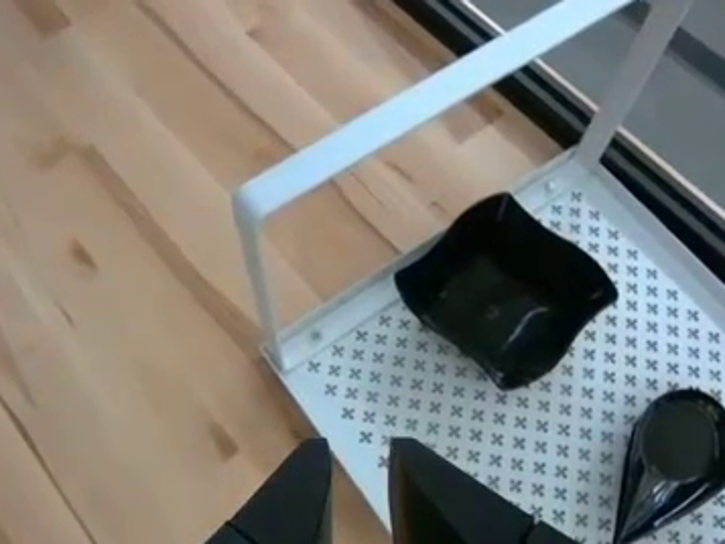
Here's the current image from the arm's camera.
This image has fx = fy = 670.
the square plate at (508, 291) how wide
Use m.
0.089
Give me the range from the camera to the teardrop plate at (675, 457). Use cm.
32.6
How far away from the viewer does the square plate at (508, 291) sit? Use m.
0.372
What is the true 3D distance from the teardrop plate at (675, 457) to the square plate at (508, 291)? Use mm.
121
